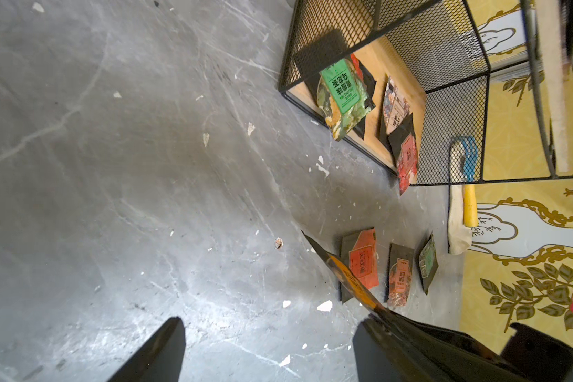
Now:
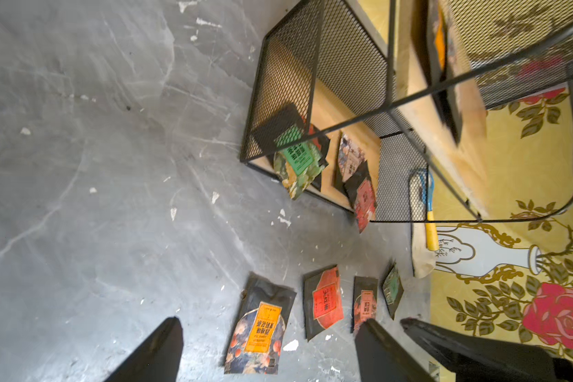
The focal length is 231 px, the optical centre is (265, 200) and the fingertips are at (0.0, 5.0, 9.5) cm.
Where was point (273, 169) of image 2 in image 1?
[316, 104]
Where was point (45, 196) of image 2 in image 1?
[64, 93]
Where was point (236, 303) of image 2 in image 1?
[270, 251]
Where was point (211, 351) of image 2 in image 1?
[244, 300]
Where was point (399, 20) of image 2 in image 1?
out of view
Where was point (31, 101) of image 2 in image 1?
out of view
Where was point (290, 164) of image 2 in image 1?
[335, 100]
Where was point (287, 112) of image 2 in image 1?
[333, 38]
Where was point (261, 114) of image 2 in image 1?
[304, 36]
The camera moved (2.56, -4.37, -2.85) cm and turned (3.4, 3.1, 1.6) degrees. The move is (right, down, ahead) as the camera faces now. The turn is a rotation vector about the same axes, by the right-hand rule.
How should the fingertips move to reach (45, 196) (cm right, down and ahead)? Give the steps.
In image 1: (64, 93)
Lens distortion: small
Corrected for the turn = (64, 93) rotated by (-3.4, -3.1, -1.6) degrees = (44, 110)
Parallax in y = 110 - 196 = -86 px
Pixels from centre = 110 - 200 = -90 px
Depth = (focal length * move down - pixels from centre * move ahead) / parallax = (231 * (-4.37) - (-90) * (-2.85)) / (-86) = (-1009.47 - 256.5) / (-86) = -1265.97 / (-86) = 14.7 cm
Right of the camera = (x - centre x) * depth / focal length = (45 - 265) * 14.7 / 231 = -14.0 cm
Down from the camera = (y - centre y) * depth / focal length = (196 - 200) * 14.7 / 231 = -0.3 cm
From the fingertips = (right, down, depth) - fingertips = (-14.0, -0.3, 14.7) - (0.0, 5.0, 9.5) = (-14.0, -5.3, 5.2) cm
If I closed now, would that point be between the fingertips? no
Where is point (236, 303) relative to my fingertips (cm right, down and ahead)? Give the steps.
In image 1: (270, 251)
Lens distortion: small, but non-square pixels can throw off triangulation
Estimated depth: about 24.4 cm
Right of the camera: about -3.1 cm
Down from the camera: about 10.2 cm
From the fingertips = (right, down, depth) - fingertips = (-3.1, 10.2, 24.4) - (0.0, 5.0, 9.5) = (-3.1, 5.2, 14.9) cm
If I closed now, would that point be between the fingertips? no
